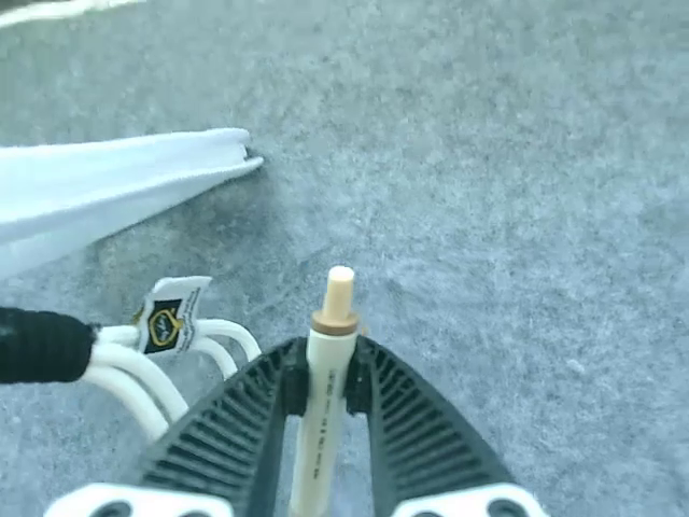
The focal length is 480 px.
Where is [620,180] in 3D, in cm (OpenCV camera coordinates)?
(11.7, -3.5, 21.7)

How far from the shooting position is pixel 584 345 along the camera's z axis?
206 mm

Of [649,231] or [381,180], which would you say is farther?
[381,180]

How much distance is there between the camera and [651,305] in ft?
0.664

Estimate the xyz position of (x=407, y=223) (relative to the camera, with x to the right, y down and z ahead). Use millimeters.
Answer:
(25, -18, 242)

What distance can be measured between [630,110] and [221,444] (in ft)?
0.738

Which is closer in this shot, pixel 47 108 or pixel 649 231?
pixel 649 231

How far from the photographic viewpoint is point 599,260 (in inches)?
8.36

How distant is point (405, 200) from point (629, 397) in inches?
5.14

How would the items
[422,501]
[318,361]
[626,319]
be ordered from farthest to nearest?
[626,319] → [318,361] → [422,501]

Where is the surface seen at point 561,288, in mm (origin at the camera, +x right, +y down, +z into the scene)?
(90, 13, 214)

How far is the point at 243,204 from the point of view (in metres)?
0.273

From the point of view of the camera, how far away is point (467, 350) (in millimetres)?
219

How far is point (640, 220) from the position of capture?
0.211m

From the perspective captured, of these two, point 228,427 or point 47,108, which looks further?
point 47,108

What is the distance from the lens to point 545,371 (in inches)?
8.19

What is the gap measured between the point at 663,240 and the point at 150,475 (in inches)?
8.34

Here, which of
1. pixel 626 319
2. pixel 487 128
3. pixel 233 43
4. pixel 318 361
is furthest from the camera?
pixel 233 43

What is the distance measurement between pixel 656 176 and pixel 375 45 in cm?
15.7

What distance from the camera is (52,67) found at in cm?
34.4

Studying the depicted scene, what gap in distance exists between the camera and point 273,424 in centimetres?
10.0

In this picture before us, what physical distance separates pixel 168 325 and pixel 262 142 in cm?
15.1

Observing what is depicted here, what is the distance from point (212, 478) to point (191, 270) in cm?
20.7
